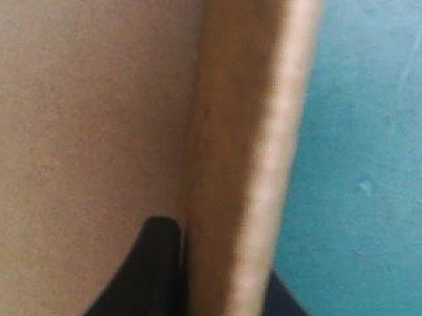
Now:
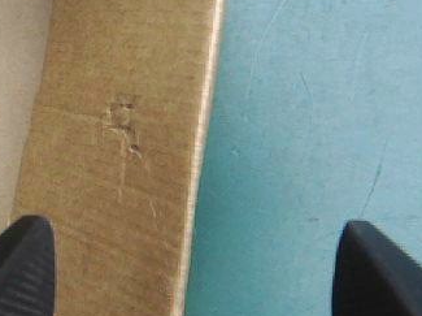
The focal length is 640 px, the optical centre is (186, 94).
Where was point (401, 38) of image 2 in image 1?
out of view
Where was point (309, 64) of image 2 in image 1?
out of view
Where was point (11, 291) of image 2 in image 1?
on the gripper
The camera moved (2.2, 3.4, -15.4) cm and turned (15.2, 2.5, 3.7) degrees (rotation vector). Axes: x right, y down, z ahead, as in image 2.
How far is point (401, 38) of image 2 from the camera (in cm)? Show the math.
Same point in image 1: out of view, so can't triangulate
Depth by eye ~ 30.8 cm
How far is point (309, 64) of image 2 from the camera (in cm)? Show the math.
Same point in image 1: out of view, so can't triangulate
Depth by eye ~ 30.8 cm
